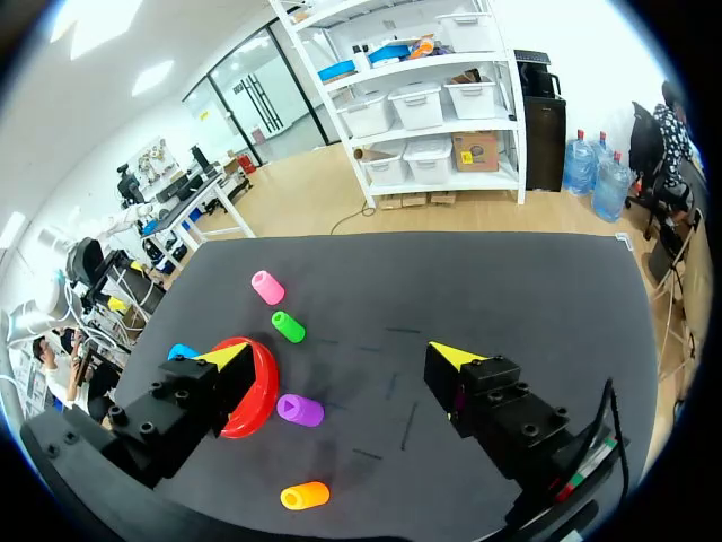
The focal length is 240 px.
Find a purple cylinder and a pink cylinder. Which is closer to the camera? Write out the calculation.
Purple cylinder: pixel (297, 409), depth ≈ 21.3 cm
Pink cylinder: pixel (264, 282), depth ≈ 38.2 cm
Depths: 21.3 < 38.2
Answer: purple cylinder
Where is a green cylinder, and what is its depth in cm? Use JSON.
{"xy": [291, 330], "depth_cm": 31.8}
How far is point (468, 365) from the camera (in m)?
0.073
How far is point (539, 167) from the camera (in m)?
1.067
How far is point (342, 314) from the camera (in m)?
0.343
